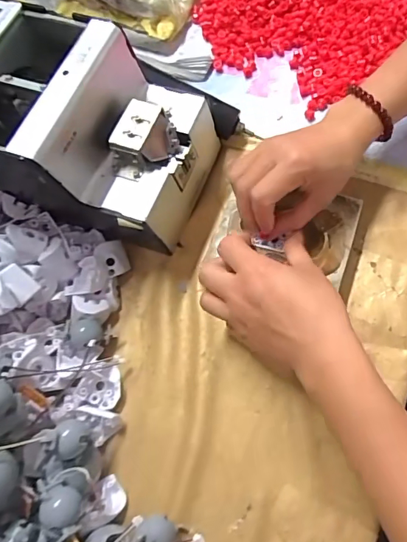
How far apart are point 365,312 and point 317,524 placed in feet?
0.512

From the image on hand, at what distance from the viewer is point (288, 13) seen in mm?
458

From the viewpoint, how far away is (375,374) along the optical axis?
26.3 cm

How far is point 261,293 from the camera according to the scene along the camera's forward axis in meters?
0.292

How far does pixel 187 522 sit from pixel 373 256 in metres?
0.248

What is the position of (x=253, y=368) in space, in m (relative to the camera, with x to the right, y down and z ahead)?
(0.045, 0.076, 0.364)

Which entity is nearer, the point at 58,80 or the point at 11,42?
the point at 58,80

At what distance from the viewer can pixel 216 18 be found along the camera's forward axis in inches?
18.90

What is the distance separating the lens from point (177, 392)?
378 millimetres

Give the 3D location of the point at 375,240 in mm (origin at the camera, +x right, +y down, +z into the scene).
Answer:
(157, -29, 372)

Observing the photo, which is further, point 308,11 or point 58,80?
point 308,11

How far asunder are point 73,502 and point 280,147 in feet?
0.920

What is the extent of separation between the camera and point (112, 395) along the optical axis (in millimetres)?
385

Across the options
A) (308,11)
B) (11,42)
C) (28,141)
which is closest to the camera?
(28,141)

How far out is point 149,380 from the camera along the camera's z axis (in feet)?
1.274

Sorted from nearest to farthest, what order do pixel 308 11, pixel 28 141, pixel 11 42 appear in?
pixel 28 141, pixel 11 42, pixel 308 11

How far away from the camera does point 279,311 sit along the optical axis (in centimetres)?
28.5

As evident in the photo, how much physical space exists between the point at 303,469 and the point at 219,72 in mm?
398

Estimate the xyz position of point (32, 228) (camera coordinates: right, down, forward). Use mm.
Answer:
(-145, -42, 424)

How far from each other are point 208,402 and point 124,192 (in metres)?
0.179

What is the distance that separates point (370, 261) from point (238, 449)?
185mm

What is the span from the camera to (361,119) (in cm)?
32.6
